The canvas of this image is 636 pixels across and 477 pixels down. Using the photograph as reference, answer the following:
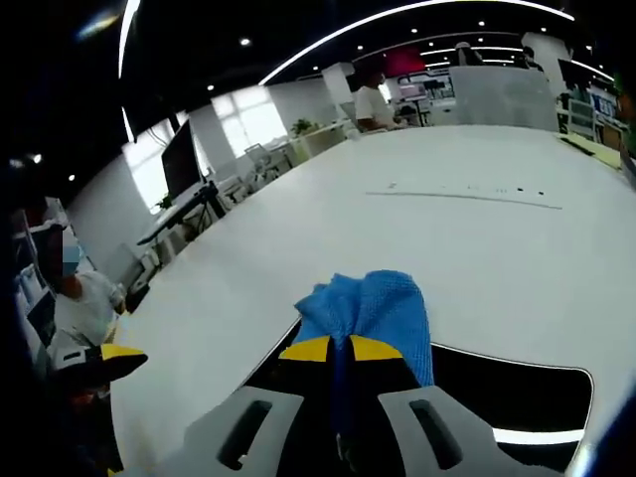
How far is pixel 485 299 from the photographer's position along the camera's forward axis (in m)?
0.12

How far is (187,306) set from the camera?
24.6cm

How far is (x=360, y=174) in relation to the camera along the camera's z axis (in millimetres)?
403

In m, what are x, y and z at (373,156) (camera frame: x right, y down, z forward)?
(0.105, -0.221, 0.482)

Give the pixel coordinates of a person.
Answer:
[75,289]

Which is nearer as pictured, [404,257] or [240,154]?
[404,257]

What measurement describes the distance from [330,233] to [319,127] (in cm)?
401.3

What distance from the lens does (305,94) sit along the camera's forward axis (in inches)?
183.41

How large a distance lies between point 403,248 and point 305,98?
6075mm

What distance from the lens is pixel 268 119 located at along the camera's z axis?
4.26 m

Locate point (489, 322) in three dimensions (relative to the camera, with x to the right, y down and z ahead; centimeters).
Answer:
(10.3, 5.0, 10.1)

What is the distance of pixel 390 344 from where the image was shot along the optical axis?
10.3cm

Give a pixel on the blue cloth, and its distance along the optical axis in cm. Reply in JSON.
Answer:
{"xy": [383, 312], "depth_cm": 12.0}

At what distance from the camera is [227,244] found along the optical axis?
0.37m

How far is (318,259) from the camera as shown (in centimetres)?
22.4

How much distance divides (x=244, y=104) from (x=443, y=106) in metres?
4.25

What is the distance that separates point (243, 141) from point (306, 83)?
2614 mm

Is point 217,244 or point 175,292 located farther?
point 217,244

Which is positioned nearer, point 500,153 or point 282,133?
point 500,153

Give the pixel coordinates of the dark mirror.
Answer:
[517,393]
